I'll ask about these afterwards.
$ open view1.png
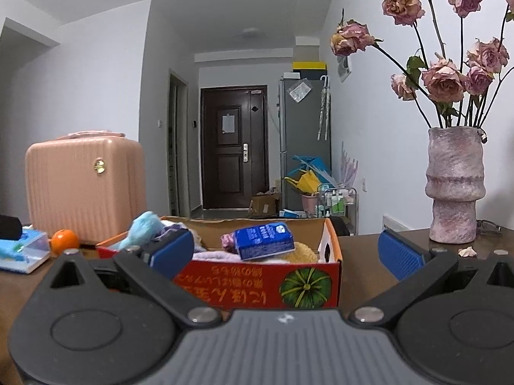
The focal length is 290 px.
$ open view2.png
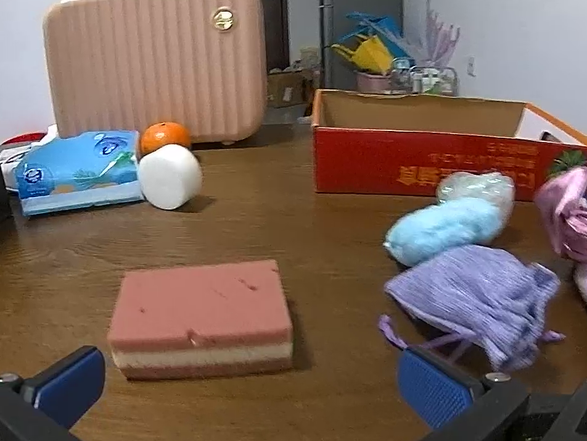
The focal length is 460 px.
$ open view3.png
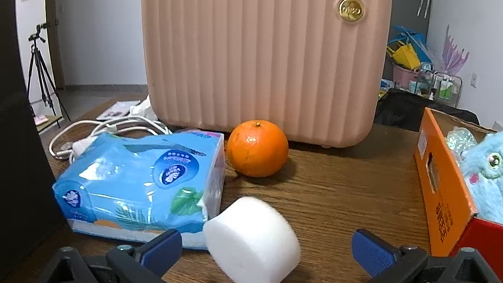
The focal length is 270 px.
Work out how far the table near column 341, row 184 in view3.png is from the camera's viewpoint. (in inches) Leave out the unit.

11.0

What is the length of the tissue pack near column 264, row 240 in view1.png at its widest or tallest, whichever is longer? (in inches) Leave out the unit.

3.1

